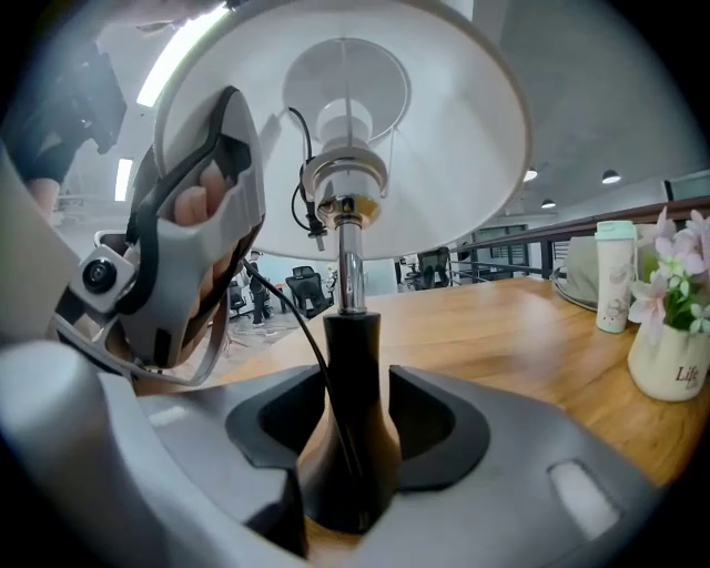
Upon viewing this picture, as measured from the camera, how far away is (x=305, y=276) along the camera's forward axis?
2232 millimetres

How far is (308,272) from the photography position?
223.0 cm

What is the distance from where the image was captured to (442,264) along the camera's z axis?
100.89 inches

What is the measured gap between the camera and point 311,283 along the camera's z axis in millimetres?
2287

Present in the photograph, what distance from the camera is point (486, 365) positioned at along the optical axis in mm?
195

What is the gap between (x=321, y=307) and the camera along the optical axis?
8.093 ft

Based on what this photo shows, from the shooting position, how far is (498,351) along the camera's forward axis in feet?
0.707

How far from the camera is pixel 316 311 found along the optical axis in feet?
8.098
